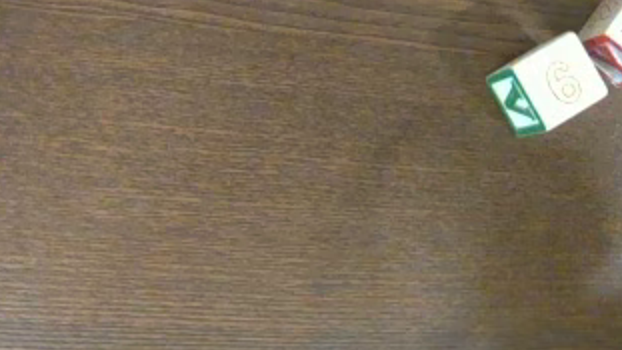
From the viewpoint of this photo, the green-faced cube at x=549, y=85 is 10 in away.
